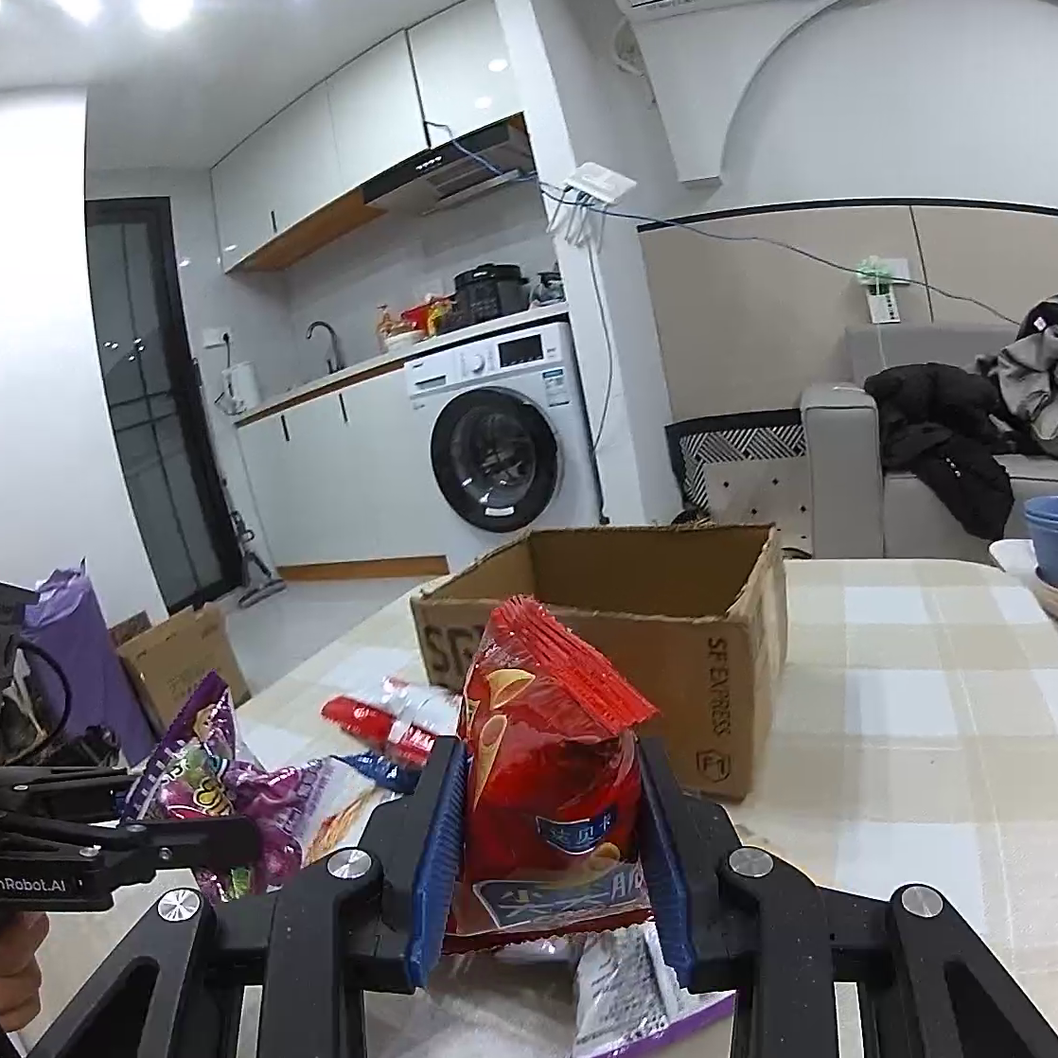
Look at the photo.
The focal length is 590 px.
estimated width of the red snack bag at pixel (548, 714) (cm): 3.0
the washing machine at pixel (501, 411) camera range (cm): 183.7
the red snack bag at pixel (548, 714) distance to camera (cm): 9.9
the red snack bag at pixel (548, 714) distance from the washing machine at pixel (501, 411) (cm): 187.0
